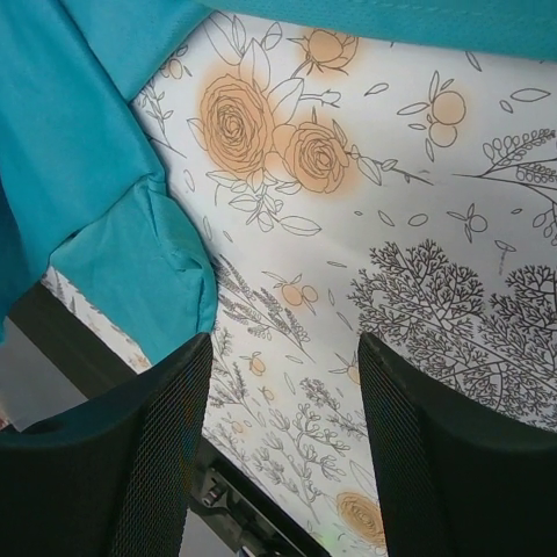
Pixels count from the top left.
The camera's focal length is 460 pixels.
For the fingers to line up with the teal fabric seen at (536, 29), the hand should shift 2.4 in to the right.
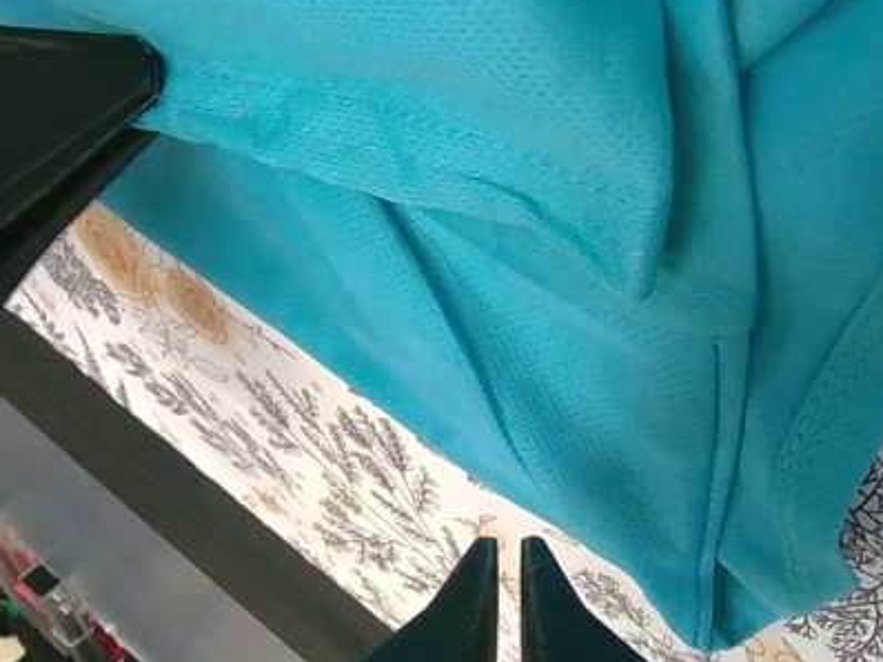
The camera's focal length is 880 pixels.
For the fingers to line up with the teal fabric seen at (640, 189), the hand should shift 0.7 in to the right.
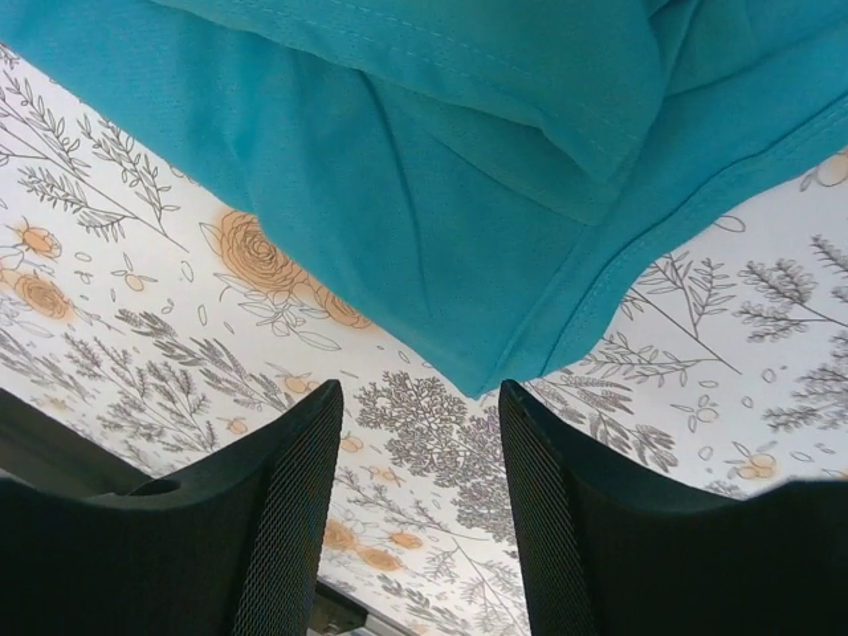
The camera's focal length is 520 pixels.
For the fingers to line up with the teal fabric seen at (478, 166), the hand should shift 0.7 in to the right.
